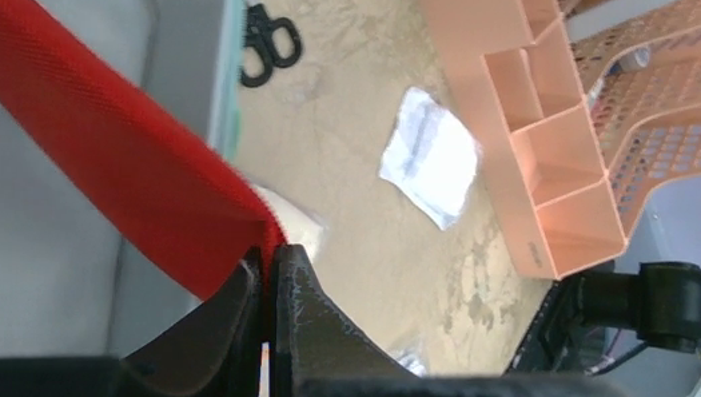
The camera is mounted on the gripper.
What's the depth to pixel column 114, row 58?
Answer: Roughly 11.5 inches from the viewpoint.
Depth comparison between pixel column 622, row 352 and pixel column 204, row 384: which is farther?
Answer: Pixel column 622, row 352 is farther.
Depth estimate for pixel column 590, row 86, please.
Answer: I'd say 22.0 inches.
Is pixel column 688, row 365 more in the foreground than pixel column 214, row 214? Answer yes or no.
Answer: No
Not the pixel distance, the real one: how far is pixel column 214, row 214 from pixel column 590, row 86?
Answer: Looks like 20.1 inches.
